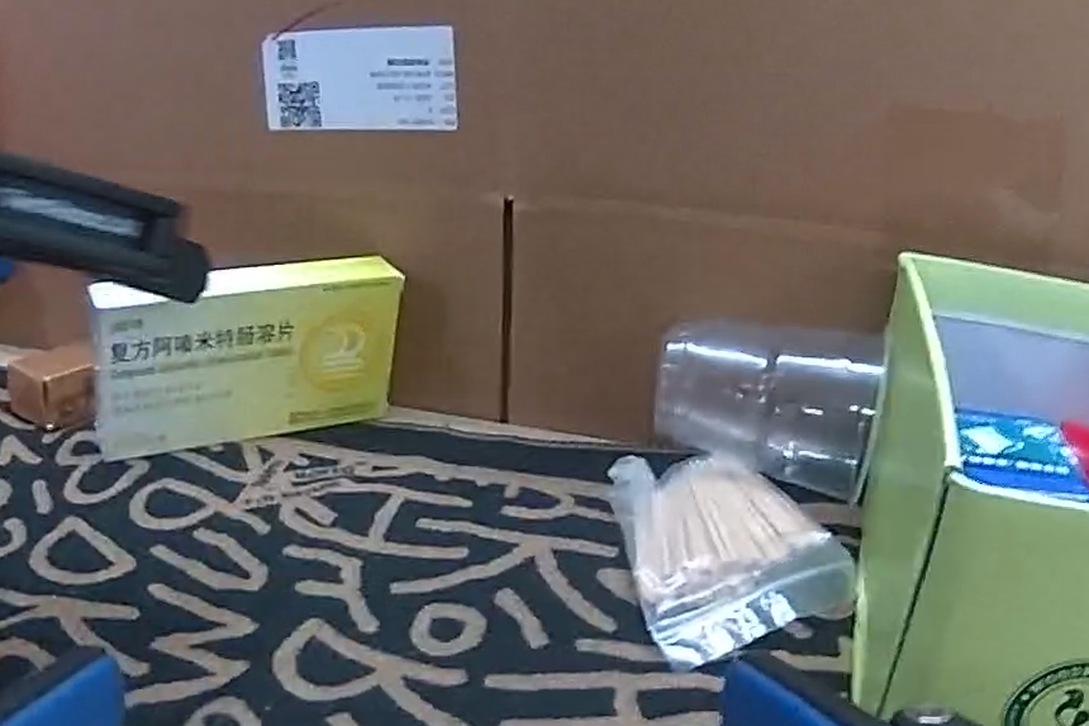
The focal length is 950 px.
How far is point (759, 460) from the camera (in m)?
0.32
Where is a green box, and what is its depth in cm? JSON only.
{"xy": [1025, 613], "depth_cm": 17.0}
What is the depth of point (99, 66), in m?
0.38
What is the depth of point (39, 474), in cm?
33.9
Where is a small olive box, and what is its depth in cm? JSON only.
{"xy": [286, 345], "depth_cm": 35.7}
